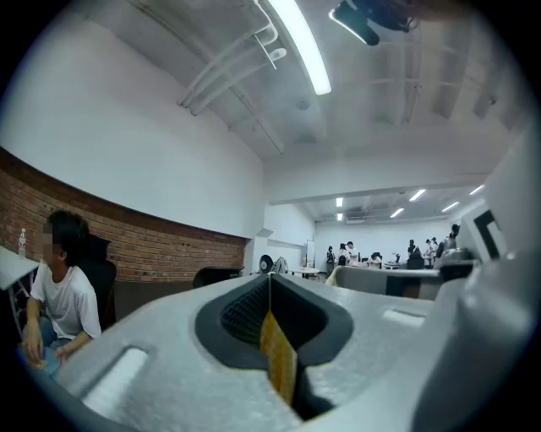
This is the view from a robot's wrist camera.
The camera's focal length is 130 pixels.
Point (261,150) has a depth from the camera of 2.40 metres.
Measured from the camera, point (226,126) is 1.80 metres away.
The vector from point (329,202) to point (226,126) has a length of 4.28 metres.
For point (376,132) versus point (329,202), closer to the camera is point (376,132).
The distance from the camera to point (344,224) is 6.03 metres.
